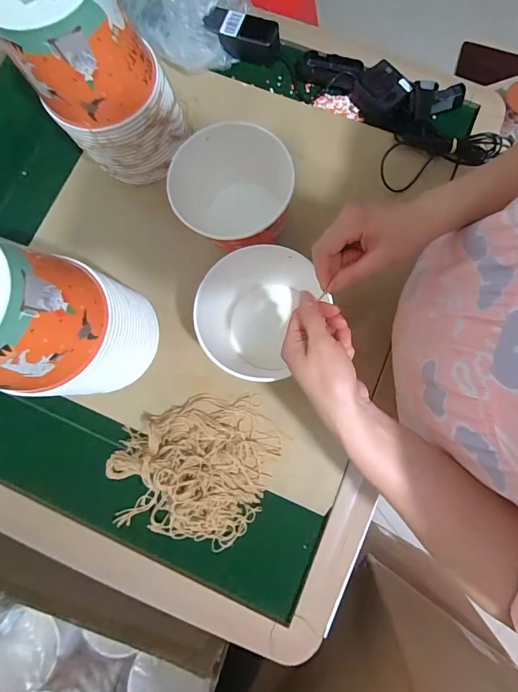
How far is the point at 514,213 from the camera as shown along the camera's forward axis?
0.263 m

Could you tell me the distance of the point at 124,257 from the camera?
0.625m

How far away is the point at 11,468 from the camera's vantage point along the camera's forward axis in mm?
616

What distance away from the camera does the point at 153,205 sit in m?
0.629

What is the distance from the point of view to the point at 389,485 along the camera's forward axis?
0.982 ft

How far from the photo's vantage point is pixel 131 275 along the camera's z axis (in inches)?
24.48

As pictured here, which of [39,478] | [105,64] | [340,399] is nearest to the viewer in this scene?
[340,399]

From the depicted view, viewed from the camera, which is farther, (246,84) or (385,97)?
(246,84)

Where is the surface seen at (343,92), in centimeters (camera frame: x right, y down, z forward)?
(14.7, -44.4, 59.9)

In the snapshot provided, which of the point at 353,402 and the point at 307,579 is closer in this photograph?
the point at 353,402

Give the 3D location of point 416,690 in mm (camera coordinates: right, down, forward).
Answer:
(196, 413, 498)

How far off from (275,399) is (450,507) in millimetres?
309

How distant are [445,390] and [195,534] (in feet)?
1.357

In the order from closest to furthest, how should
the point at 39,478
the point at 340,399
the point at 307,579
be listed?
the point at 340,399 < the point at 307,579 < the point at 39,478

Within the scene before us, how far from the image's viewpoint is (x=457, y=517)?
289 millimetres

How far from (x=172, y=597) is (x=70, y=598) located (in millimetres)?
215

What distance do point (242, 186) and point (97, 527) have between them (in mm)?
536

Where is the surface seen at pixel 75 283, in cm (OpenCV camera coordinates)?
(-18.9, -6.9, 41.5)

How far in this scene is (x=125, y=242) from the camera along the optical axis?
626mm

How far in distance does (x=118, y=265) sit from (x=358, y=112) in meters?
0.479

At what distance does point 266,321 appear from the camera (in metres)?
0.574

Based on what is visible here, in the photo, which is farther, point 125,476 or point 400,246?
point 125,476

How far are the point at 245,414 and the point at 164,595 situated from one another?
25.2 cm
